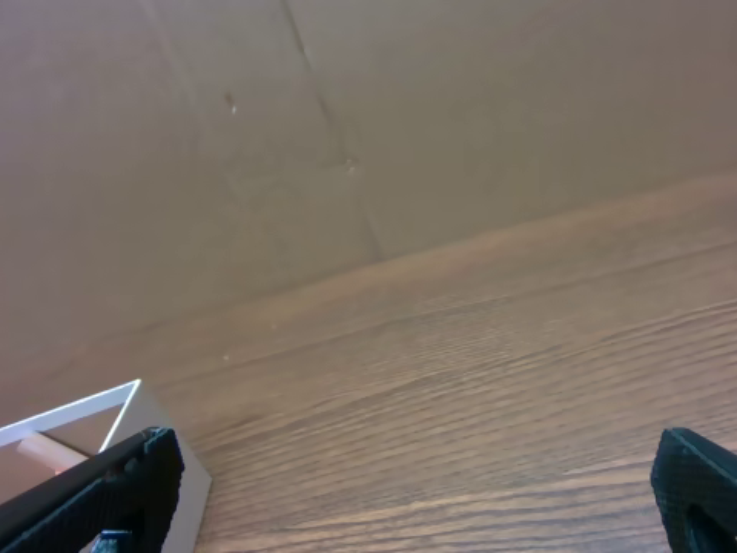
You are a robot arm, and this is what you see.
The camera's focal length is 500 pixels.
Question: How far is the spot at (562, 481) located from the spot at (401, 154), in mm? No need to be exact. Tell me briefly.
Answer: ~401mm

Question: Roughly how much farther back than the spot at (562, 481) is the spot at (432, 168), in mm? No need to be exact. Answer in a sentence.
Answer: That's about 299mm.

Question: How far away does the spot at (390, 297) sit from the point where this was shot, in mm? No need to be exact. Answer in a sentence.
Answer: It's roughly 551mm from the lens.

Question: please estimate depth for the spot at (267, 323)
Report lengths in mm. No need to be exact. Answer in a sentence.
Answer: The depth is 600mm.

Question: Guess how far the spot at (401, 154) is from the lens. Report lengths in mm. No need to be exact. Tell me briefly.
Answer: 577mm, roughly.

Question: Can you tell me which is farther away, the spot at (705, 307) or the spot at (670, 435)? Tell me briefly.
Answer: The spot at (705, 307), by depth.

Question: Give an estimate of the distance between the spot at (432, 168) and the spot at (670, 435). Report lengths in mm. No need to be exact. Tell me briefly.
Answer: About 518mm.

